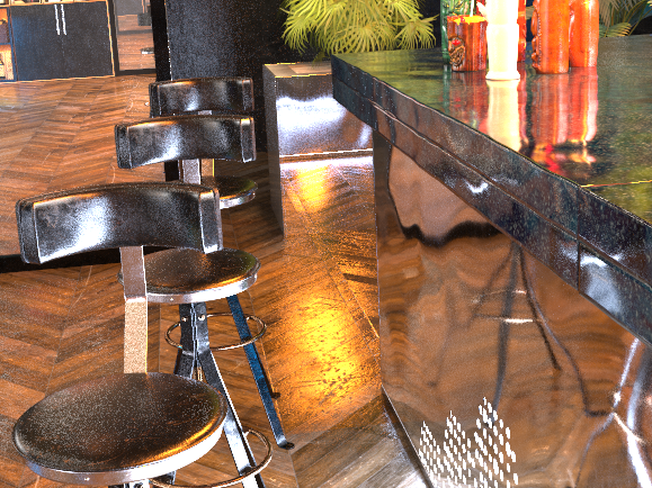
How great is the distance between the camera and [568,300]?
166 cm

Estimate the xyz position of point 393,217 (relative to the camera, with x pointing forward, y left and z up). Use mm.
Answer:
(2998, -203, 80)

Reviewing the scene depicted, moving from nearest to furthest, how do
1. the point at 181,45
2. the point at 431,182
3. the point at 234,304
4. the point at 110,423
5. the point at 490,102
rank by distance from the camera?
the point at 110,423, the point at 490,102, the point at 431,182, the point at 234,304, the point at 181,45

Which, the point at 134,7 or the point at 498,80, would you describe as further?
the point at 134,7

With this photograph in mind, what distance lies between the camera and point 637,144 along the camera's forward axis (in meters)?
1.53

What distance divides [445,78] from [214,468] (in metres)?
1.38

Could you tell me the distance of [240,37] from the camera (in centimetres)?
762

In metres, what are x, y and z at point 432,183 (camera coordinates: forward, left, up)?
(2.48, -0.27, 0.15)

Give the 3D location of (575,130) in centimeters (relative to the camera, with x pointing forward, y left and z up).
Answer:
(165, -42, 19)

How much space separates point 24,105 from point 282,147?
1337 mm

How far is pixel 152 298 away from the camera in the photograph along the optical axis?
2145mm

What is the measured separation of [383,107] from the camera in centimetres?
243

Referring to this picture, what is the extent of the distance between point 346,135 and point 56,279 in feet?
5.51

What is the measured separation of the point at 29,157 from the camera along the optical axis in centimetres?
493

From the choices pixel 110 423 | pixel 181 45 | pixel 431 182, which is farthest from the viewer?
pixel 181 45

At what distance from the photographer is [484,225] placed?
6.83 ft

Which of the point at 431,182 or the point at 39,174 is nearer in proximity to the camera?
the point at 431,182

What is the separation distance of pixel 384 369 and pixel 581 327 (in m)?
1.80

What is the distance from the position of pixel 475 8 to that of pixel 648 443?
443 cm

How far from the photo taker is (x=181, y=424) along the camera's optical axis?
148 centimetres

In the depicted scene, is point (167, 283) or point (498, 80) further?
point (498, 80)

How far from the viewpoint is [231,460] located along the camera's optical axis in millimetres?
3057

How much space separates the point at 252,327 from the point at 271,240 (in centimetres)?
132
